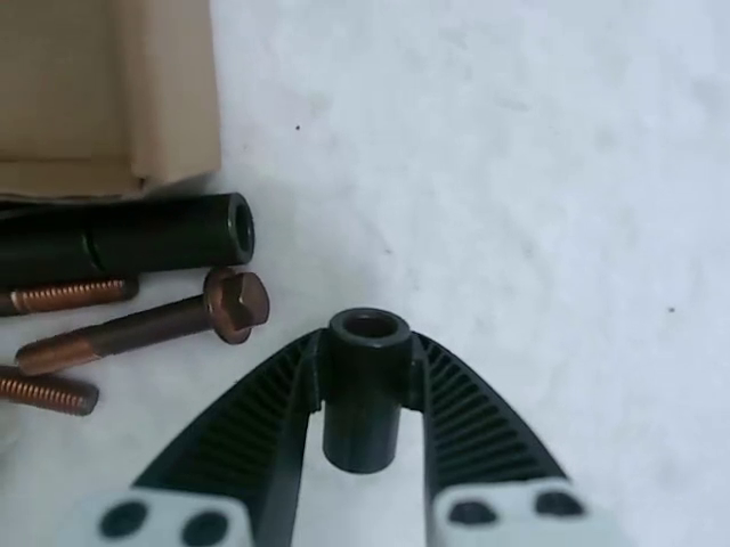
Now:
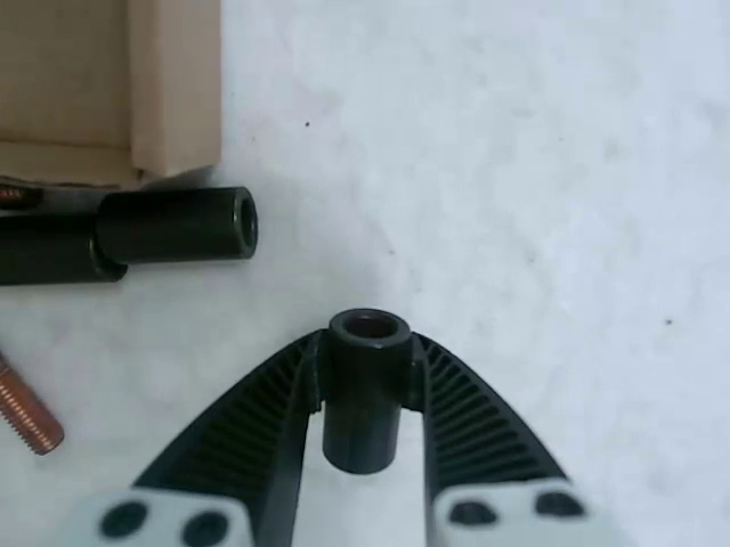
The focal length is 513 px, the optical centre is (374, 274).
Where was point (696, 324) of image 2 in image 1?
[699, 314]
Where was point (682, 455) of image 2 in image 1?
[691, 447]
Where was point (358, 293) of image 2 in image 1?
[357, 294]
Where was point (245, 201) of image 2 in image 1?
[240, 207]
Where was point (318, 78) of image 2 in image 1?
[308, 81]
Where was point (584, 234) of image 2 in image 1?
[581, 226]
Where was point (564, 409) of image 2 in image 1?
[568, 404]
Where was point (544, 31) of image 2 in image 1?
[531, 24]
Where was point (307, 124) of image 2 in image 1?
[297, 128]
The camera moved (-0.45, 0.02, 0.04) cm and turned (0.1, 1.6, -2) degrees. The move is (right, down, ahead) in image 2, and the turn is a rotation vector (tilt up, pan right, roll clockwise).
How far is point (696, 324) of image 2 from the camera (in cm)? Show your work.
Match in image 1: (699, 314)
Lens distortion: small
Corrected for the turn = (699, 314) rotated by (-0.1, -1.6, 2) degrees = (678, 325)
Shift in x = 678 − 696 = -18 px
Pixels from centre = 678 − 374 = 304 px
Depth = (focal length × move right − pixels from centre × move ahead) ÷ shift = (513 × (-0.45) − 304 × 0.04) ÷ (-18) = (-230.85 − 12.16) ÷ (-18) = -243.01 ÷ (-18) = 13.5 cm
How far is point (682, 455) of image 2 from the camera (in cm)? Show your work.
Match in image 1: (691, 447)
Lens distortion: small
Corrected for the turn = (691, 447) rotated by (-0.1, -1.6, 2) degrees = (666, 456)
Shift in x = 666 − 682 = -16 px
Pixels from centre = 666 − 374 = 292 px
Depth = (focal length × move right − pixels from centre × move ahead) ÷ shift = (513 × (-0.45) − 292 × 0.04) ÷ (-16) = (-230.85 − 11.68) ÷ (-16) = -242.53 ÷ (-16) = 15.2 cm
